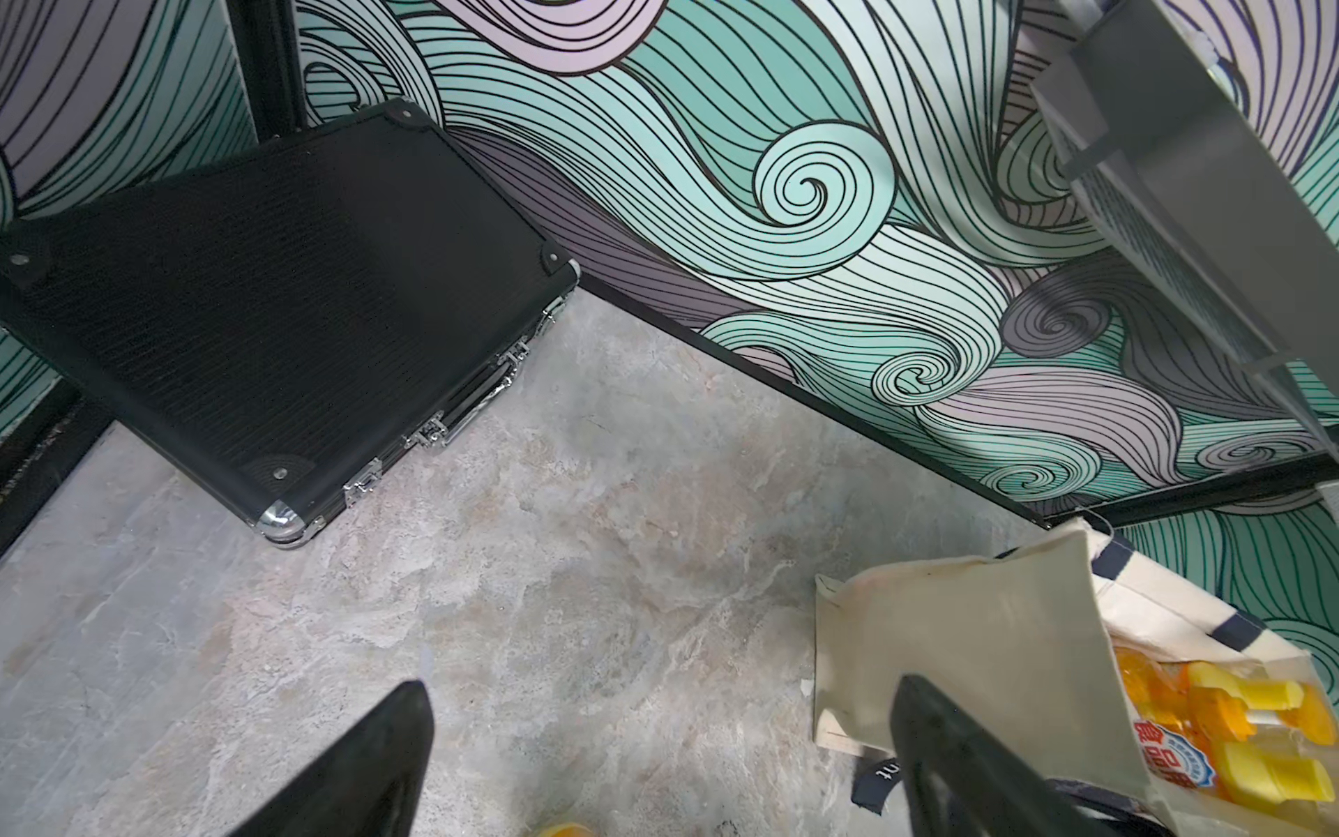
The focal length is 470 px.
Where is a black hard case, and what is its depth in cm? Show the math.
Location: (291, 305)
Edges: (136, 435), (431, 120)
Size in the image = √((431 − 136)² + (435 − 120)²) = 432 px
True size ≈ 30.0 cm
Distance from the camera = focal length × true size / size in the image = 470 × 30.0 / 432 = 32.6 cm
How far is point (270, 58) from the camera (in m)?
0.367
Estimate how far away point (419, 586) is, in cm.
33.2
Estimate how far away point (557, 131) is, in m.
0.418
